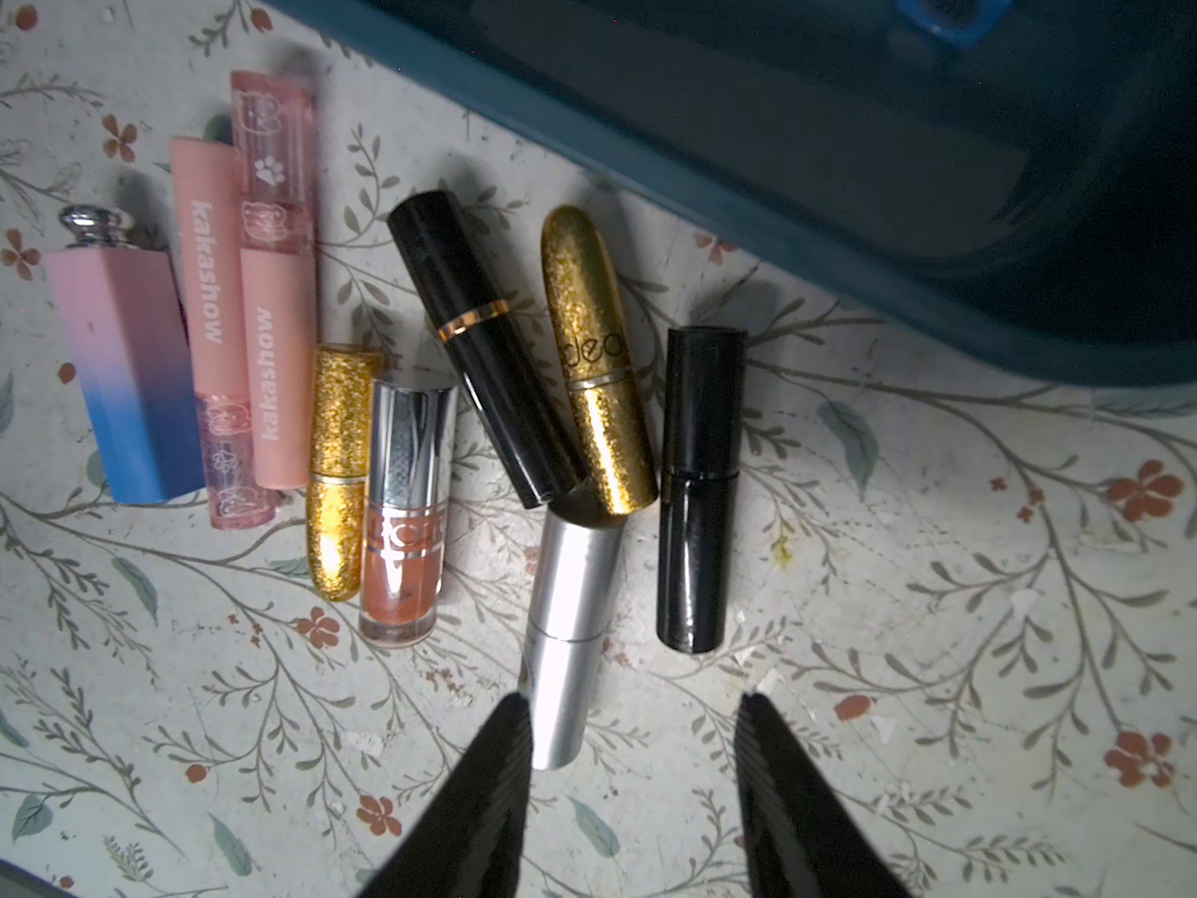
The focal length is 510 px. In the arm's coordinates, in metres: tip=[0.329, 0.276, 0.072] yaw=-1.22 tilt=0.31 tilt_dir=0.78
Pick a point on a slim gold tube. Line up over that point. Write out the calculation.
Slim gold tube: at (589, 324)
Spot straight below the gripper: (665, 604)
Error right in the image ~ -0.020 m
Error up in the image ~ 0.069 m
Image right, in the arm's axes = (cos(yaw), sin(yaw)) = (cos(-1.22), sin(-1.22)) = (0.344, -0.939)
Image up, in the arm's axes = (-sin(yaw), cos(yaw)) = (0.939, 0.344)
Move = error right * image right + error up * image up = -0.020 * (0.344, -0.939) + 0.069 * (0.939, 0.344) = (0.058, 0.043) m
Target = tip + move = (0.329, 0.276) + (0.058, 0.043) = (0.387, 0.319) m
Length of the move = sqrt(0.058**2 + 0.043**2) = 0.072 m
Lined up before moving (within 0.02 m)? 0.072 >= 0.02, so no
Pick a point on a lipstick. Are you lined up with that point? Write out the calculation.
Lipstick: at (463, 302)
Spot straight below the gripper: (665, 604)
Error right in the image ~ -0.052 m
Error up in the image ~ 0.074 m
Image right, in the arm's axes = (cos(yaw), sin(yaw)) = (cos(-1.22), sin(-1.22)) = (0.344, -0.939)
Image up, in the arm's axes = (-sin(yaw), cos(yaw)) = (0.939, 0.344)
Move = error right * image right + error up * image up = -0.052 * (0.344, -0.939) + 0.074 * (0.939, 0.344) = (0.052, 0.074) m
Target = tip + move = (0.329, 0.276) + (0.052, 0.074) = (0.381, 0.350) m
Length of the move = sqrt(0.052**2 + 0.074**2) = 0.090 m
Lined up (within 0.02 m)? 0.090 >= 0.02, so no
